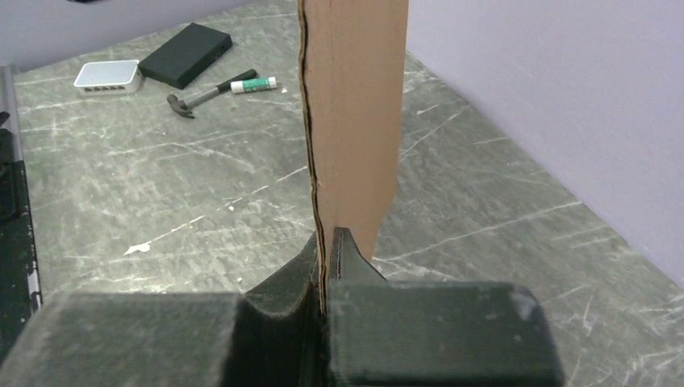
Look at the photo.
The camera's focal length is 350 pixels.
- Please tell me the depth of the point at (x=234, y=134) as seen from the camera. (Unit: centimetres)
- 59.4 cm
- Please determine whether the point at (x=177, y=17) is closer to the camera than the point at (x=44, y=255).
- No
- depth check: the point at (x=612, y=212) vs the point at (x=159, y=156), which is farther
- The point at (x=159, y=156)
